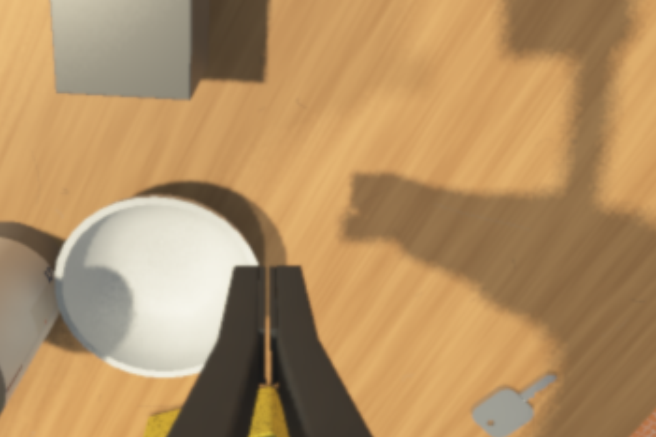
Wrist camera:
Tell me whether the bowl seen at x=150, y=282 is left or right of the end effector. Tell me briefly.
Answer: Left, as far as I can tell.
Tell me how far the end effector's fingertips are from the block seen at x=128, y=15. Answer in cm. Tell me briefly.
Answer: Roughly 9.0 cm.
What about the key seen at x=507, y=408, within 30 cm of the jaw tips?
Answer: Yes
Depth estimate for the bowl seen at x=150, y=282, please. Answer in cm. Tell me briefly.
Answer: Maybe 26.3 cm.
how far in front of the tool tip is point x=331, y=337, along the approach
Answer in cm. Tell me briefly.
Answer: Looks like 10.1 cm.
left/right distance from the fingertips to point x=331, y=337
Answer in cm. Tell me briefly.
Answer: 3.1 cm to the right, more or less.
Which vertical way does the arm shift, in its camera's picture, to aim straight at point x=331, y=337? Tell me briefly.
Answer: Needs to go down.
